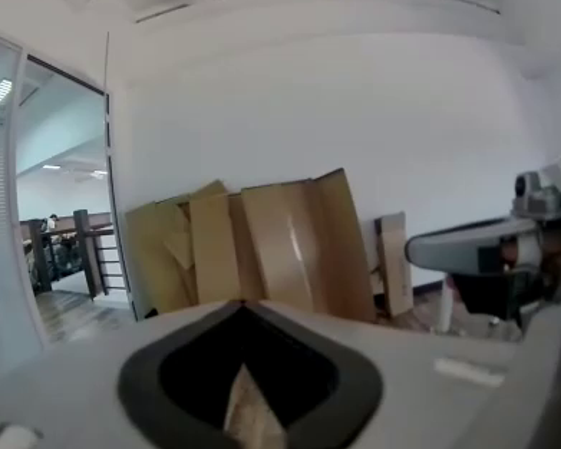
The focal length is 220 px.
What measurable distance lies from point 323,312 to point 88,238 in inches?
97.47

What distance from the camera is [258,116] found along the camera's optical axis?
61.31 inches

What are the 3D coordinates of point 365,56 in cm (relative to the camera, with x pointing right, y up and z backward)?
(78.4, 136.5, -150.2)

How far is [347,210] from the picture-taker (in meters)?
1.475

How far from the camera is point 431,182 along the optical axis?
5.337 ft

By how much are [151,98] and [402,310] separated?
108.79 inches

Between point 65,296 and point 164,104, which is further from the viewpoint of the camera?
point 65,296

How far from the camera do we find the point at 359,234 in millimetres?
1450

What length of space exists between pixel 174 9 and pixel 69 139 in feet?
6.593

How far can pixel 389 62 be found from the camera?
1506 mm

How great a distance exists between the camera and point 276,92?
153.8 cm

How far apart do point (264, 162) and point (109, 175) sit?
1274mm

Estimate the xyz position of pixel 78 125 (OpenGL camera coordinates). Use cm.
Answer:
(-235.3, 113.8, -167.2)

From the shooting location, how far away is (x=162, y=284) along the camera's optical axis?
1436 mm

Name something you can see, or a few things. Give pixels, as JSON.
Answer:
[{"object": "open doorway", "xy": [63, 223]}]

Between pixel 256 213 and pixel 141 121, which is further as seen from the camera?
pixel 141 121

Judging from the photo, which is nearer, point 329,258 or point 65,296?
point 329,258

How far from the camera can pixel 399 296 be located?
158.3 centimetres
